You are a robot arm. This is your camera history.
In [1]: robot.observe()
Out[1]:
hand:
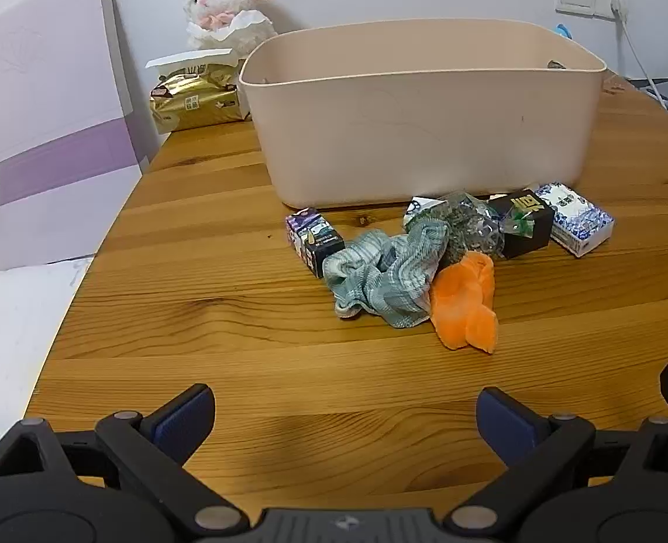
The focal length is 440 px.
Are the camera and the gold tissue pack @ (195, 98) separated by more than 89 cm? no
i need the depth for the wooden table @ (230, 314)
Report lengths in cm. 29.5 cm, roughly.
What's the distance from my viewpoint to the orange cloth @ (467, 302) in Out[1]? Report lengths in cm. About 24.2 cm from the camera.
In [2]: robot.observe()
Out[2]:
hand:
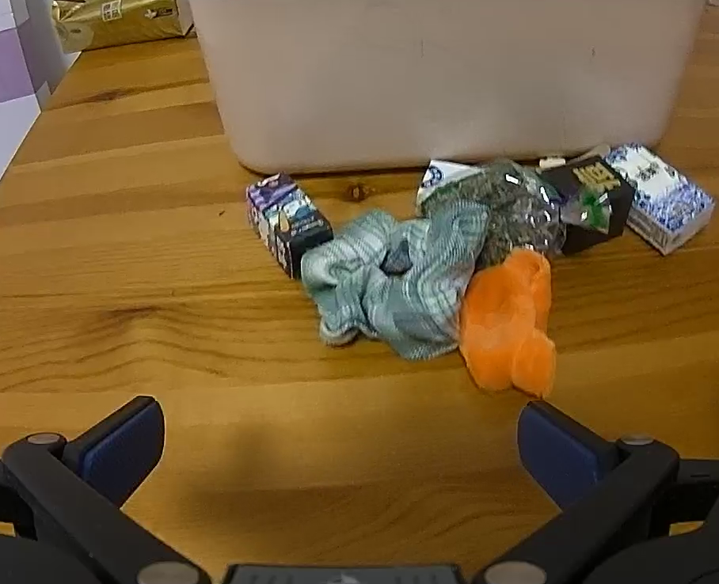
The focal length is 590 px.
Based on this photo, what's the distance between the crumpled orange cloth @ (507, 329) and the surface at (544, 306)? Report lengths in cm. 2.6 cm or so.
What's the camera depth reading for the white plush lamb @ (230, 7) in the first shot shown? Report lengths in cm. I'd estimate 55.5 cm.
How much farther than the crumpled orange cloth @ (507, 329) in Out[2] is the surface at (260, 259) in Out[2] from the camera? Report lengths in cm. Around 6.6 cm deeper.
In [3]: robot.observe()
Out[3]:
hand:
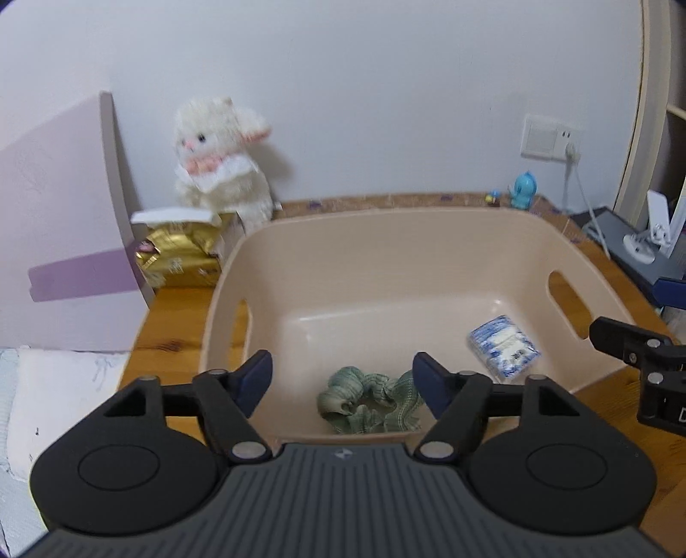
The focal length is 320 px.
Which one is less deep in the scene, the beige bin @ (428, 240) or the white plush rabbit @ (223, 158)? It looks like the beige bin is nearer.
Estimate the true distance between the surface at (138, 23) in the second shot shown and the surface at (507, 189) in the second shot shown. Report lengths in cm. 40.6 cm or so.
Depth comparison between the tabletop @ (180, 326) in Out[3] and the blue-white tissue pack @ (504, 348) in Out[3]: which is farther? My answer is the tabletop.
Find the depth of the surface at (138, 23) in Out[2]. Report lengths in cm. Roughly 48.3 cm from the viewpoint.
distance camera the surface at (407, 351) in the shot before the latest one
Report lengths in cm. Close to 24.7 cm.
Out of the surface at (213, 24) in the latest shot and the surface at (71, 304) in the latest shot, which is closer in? Going with the surface at (213, 24) in the latest shot.
